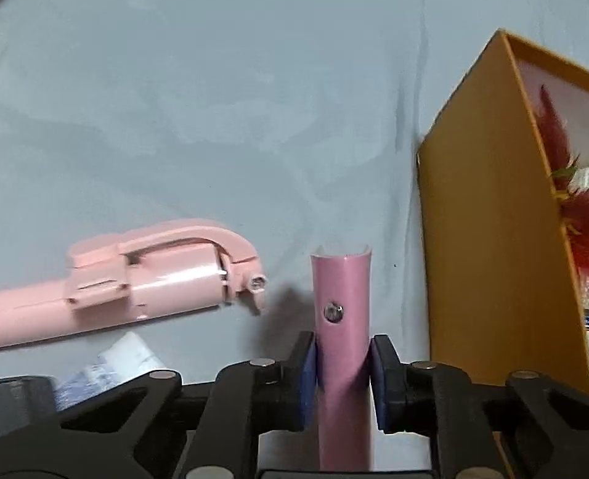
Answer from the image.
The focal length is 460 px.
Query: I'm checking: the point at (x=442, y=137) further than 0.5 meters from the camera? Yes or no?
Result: no
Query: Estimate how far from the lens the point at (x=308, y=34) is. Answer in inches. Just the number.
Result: 14.2
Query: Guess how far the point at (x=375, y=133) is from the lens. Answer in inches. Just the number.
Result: 12.7
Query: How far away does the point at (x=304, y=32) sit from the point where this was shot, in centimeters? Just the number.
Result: 36.1
